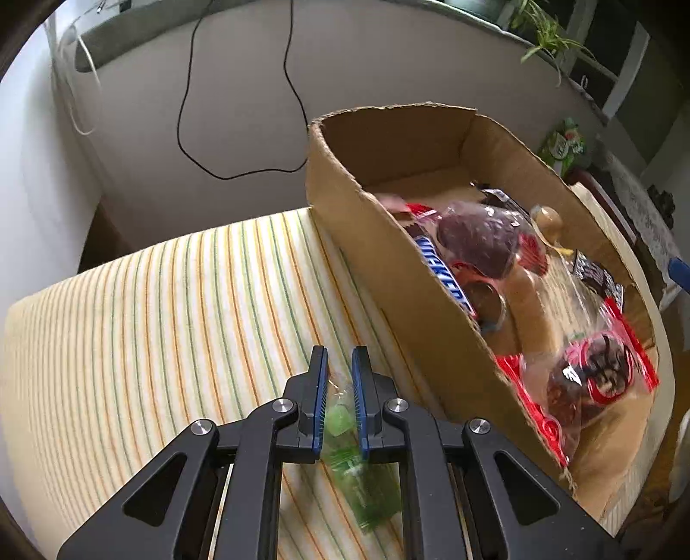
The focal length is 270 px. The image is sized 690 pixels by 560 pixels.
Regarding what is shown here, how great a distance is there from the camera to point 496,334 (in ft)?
0.442

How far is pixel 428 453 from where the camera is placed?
54mm

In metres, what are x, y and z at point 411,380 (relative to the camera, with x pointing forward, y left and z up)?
(0.126, -0.036, -0.048)

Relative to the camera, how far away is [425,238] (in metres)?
0.136

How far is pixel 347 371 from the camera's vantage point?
0.125 metres

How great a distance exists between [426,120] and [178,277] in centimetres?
20.1

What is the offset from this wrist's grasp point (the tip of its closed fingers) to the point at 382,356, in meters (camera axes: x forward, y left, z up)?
(0.000, -0.022, -0.001)

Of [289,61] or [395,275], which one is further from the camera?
[289,61]

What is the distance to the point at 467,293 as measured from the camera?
13.3cm

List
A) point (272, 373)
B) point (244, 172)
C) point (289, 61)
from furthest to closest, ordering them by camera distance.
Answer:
point (244, 172) → point (289, 61) → point (272, 373)

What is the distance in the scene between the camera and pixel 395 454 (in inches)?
2.48

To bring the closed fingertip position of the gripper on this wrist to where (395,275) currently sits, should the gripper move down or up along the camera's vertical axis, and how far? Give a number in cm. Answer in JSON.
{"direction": "up", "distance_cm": 3.9}

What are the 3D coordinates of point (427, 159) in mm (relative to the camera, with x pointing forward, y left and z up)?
(194, -72, 105)

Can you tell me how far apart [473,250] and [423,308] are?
0.045 meters

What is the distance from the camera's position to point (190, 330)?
12.3 cm

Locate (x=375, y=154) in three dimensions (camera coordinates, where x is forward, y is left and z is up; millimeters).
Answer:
(166, -24, 91)

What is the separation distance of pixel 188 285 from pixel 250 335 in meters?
0.050

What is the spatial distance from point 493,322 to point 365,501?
11.6 centimetres

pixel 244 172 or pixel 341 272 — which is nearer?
pixel 341 272

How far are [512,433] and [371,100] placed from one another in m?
0.506

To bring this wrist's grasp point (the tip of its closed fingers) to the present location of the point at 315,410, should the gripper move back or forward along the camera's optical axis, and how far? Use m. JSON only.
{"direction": "back", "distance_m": 0.055}

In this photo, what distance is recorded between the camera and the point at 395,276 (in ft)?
0.348

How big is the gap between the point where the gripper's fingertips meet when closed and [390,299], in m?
0.038

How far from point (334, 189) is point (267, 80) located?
0.342 meters

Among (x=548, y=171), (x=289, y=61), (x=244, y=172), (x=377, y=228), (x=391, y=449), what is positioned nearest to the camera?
(x=391, y=449)

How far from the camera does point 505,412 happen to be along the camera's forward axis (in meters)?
0.071

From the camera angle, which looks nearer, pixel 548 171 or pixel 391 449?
pixel 391 449
